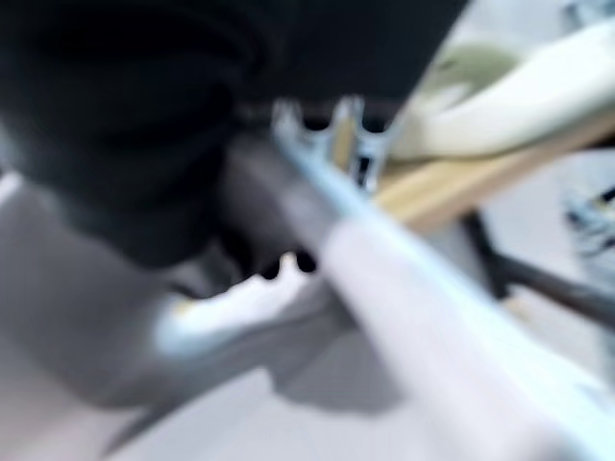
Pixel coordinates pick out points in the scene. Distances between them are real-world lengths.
* **direct distance the point at column 303, row 95–the point at column 125, row 338:** 14.8 centimetres
* **the point at column 102, row 156 depth estimate:** 5.5 centimetres
* **the point at column 170, row 389 distance to camera:** 16.4 centimetres
* **distance from camera to the point at column 203, row 260:** 10.2 centimetres
* **the point at column 330, row 303 observed depth:** 16.2 centimetres
